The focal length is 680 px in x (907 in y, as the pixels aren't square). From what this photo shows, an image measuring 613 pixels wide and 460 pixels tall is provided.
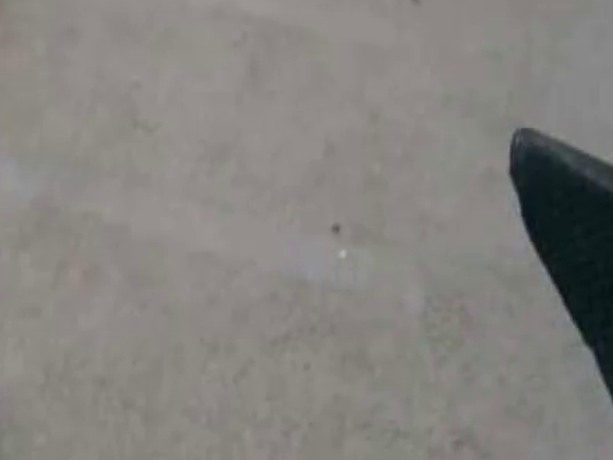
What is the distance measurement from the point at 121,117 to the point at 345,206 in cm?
26.3

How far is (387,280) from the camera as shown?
623mm

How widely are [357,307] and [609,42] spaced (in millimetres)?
549

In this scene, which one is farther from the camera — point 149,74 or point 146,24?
point 146,24

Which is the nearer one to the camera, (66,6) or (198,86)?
(198,86)

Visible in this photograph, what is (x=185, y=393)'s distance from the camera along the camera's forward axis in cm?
51.7

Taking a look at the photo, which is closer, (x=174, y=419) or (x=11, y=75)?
(x=174, y=419)

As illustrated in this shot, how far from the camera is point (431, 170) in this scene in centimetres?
73.6

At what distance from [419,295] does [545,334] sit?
9.8cm

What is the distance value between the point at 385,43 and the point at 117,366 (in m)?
0.526

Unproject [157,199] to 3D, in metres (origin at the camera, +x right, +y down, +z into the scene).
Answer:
(-0.148, -0.023, 0.661)

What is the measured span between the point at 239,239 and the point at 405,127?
0.798ft

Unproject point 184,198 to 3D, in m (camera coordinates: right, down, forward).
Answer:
(-0.122, -0.024, 0.665)

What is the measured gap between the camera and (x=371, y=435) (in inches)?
20.30

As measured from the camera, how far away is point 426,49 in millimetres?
905

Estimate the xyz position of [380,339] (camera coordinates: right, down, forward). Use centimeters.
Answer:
(5.5, 6.5, 57.5)

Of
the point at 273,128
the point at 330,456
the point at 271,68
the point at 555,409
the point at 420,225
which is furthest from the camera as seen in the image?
the point at 271,68

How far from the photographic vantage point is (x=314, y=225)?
0.660m

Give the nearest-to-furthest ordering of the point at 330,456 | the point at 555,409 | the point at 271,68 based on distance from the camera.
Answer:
the point at 330,456
the point at 555,409
the point at 271,68

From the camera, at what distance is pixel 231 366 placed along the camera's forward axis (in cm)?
53.9

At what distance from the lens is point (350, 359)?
1.831 ft

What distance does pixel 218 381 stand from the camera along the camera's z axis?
20.84 inches

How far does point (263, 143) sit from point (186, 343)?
24.1cm
